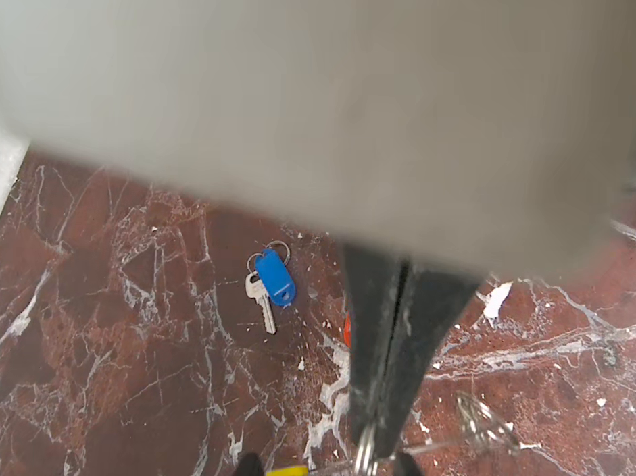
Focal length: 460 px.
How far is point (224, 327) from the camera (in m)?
0.372
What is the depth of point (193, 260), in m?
0.411
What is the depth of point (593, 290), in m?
0.287
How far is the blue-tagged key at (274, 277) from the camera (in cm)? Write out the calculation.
Physical size ~ 4.8 cm
Edge pixels: (262, 251), (288, 305)
Size in pixels = sqrt((288 - 262)**2 + (305 - 251)**2) = 60 px
Distance from the camera = focal length * physical size / size in pixels = 460 * 4.8 / 60 = 36.8 cm
